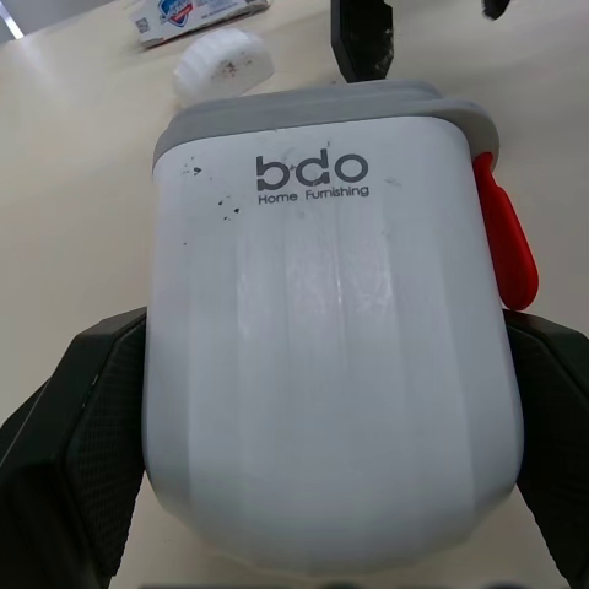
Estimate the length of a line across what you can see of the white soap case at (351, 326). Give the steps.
Real span ≈ 5.9 cm
Edge pixels: (147, 318), (505, 333)
Span in pixels = √((505 - 147)² + (333 - 318)²) = 358 px
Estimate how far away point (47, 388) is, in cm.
6.7
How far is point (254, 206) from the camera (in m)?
0.085
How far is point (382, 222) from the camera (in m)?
0.081
